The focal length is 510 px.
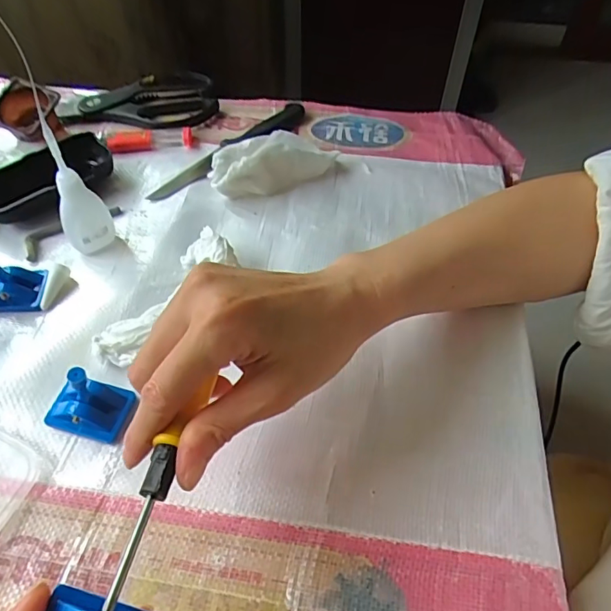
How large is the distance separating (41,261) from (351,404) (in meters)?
0.26

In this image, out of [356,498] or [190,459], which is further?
[356,498]

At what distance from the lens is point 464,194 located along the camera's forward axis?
0.44 meters

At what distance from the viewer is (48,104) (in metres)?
0.48

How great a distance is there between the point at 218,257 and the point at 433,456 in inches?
7.33

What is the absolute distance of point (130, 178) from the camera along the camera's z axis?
0.44 metres

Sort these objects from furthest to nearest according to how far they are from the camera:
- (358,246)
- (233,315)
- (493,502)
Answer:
(358,246) → (493,502) → (233,315)

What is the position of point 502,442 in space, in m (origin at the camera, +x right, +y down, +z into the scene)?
(0.111, 0.078, 0.294)

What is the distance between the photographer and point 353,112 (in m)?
0.51

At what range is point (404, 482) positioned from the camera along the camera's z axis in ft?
0.92

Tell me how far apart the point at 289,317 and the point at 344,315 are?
3.5 cm

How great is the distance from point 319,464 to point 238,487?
46 millimetres

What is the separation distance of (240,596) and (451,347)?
18.9 centimetres

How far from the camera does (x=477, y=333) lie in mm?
332

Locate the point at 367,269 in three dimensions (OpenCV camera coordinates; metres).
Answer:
(0.033, -0.019, 0.279)

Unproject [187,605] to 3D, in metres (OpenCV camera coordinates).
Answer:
(-0.056, 0.143, 0.239)

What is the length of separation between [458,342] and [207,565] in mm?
197

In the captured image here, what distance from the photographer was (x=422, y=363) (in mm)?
325

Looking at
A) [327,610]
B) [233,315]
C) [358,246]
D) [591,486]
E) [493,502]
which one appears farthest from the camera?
[591,486]

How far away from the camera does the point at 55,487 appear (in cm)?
27.4

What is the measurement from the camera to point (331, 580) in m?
0.25

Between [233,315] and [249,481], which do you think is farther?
[249,481]

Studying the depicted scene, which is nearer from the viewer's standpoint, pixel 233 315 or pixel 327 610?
pixel 233 315
